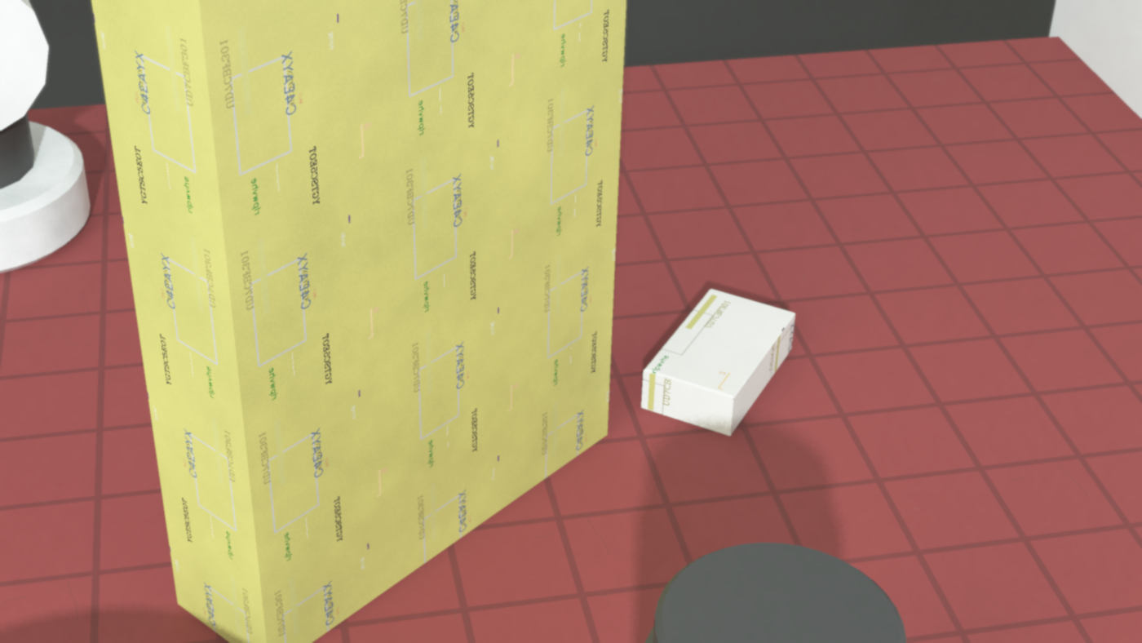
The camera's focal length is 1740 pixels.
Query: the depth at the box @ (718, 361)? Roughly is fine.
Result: Approximately 79 centimetres.
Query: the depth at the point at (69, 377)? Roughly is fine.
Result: Approximately 81 centimetres.
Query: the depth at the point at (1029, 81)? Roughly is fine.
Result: Approximately 108 centimetres.
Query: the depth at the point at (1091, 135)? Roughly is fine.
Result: Approximately 103 centimetres.
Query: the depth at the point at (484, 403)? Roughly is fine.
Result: Approximately 69 centimetres.
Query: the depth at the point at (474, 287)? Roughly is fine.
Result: Approximately 66 centimetres.
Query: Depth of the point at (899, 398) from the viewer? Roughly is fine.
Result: Approximately 81 centimetres.
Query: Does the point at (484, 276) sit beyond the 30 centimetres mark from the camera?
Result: Yes.
